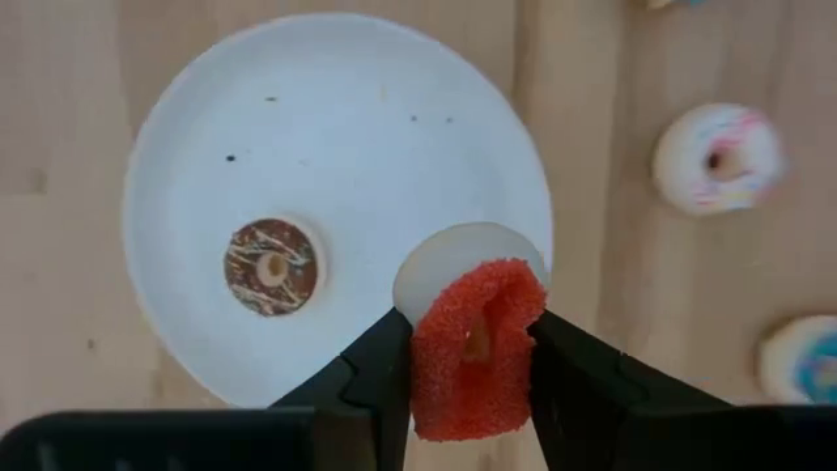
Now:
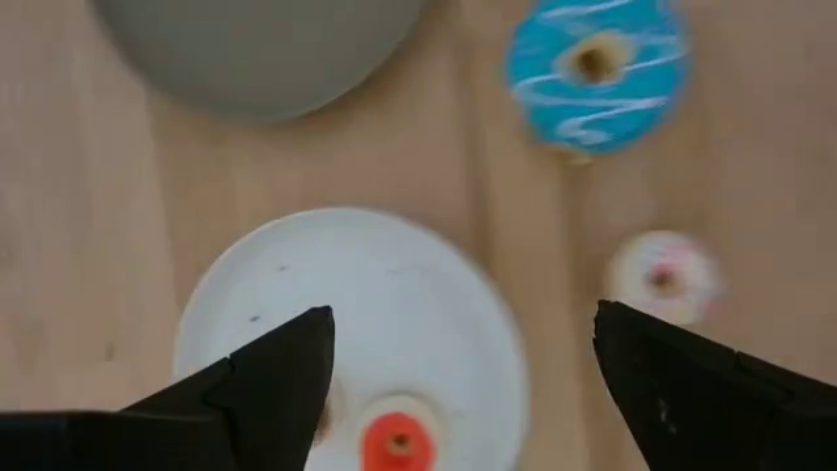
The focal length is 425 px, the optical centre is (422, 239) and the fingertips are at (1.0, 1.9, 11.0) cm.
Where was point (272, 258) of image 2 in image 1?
[254, 82]
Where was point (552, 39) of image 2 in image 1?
out of view
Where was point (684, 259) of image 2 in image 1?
[750, 135]
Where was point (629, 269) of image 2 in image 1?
[687, 142]
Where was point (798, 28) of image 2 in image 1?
out of view
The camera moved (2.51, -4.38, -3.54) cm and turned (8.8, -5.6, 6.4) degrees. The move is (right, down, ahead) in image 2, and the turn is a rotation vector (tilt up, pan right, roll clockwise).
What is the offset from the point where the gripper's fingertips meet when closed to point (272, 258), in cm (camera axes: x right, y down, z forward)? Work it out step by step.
Match in image 1: (254, 82)
Lens distortion: small
Without the rotation = (254, 82) rotated by (-8.8, 5.6, -6.4) degrees = (294, 172)
Shift in y = 172 - 258 = -86 px
Pixels from centre = 172 - 239 = -67 px
Depth = (focal length * move down - pixels from centre * move ahead) / shift = (425 * (-4.38) - (-67) * (-3.54)) / (-86) = (-1861.5 - 237.18) / (-86) = -2098.68 / (-86) = 24.4 cm
Right of the camera = (x - centre x) * depth / focal length = (272 - 422) * 24.4 / 425 = -8.6 cm
Down from the camera = (y - centre y) * depth / focal length = (258 - 239) * 24.4 / 425 = 1.1 cm
Offset = (right, down, depth) - fingertips = (-8.6, 1.1, 24.4) - (1.0, 1.9, 11.0) = (-9.6, -0.8, 13.4) cm
Between the fingers? no
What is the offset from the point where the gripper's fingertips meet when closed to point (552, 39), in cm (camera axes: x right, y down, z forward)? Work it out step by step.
Match in image 1: out of view, so can't triangulate
Depth ~ 19.9 cm
Right of the camera = (x - centre x) * depth / focal length = (552 - 422) * 19.9 / 425 = 6.1 cm
Down from the camera = (y - centre y) * depth / focal length = (39 - 239) * 19.9 / 425 = -9.4 cm
Offset = (right, down, depth) - fingertips = (6.1, -9.4, 19.9) - (1.0, 1.9, 11.0) = (5.1, -11.3, 8.9) cm
Between the fingers? no
